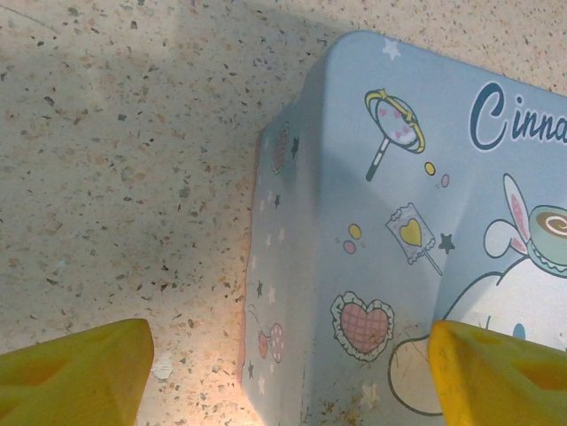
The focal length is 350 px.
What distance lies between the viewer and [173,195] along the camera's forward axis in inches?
5.67

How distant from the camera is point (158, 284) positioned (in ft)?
0.456

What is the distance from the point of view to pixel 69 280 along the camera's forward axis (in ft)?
0.421

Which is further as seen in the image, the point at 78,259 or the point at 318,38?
the point at 318,38

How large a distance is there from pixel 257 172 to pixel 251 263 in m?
0.039

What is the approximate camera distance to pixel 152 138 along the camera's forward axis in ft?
0.469

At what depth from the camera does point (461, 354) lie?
0.252ft

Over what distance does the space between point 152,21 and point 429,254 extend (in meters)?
0.144

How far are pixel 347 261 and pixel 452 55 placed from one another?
7.28 inches

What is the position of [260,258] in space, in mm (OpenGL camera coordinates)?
(-8, -17, -129)

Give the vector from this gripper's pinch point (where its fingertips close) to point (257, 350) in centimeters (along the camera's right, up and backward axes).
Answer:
(-1.1, -1.5, -2.9)

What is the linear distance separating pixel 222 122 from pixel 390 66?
0.274 ft

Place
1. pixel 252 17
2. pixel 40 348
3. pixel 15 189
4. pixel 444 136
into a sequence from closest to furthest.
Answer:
pixel 40 348
pixel 444 136
pixel 15 189
pixel 252 17

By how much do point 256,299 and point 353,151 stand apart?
71 millimetres

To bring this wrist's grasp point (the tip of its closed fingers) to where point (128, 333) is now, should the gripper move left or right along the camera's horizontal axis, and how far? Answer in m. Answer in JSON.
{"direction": "left", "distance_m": 0.038}

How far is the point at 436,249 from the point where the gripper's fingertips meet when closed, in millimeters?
47

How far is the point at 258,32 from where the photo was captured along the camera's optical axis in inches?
6.44

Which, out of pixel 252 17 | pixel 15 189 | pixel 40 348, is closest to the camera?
pixel 40 348

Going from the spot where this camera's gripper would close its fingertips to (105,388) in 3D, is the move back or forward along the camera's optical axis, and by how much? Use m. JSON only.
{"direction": "back", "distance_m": 0.021}

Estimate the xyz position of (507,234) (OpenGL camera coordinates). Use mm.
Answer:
(68, -7, -103)

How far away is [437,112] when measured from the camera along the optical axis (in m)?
0.096

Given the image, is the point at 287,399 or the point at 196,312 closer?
the point at 287,399

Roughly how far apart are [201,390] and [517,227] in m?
0.131

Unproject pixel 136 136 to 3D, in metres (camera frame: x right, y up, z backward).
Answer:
(-0.060, 0.031, -0.141)

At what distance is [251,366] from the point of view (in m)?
0.129

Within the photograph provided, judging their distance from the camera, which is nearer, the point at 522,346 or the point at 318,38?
the point at 522,346

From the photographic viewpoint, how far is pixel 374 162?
8.8 centimetres
